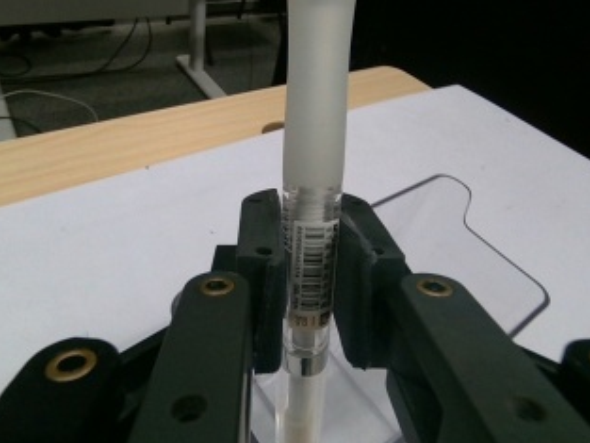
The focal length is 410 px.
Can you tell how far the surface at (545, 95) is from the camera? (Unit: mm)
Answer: 698mm.
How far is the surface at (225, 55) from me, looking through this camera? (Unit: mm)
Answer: 1931mm.
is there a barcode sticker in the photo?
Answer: yes, there's one on the object in the middle.
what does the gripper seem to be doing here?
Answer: gripping a pen to pick it up or place it
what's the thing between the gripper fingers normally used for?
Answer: writing
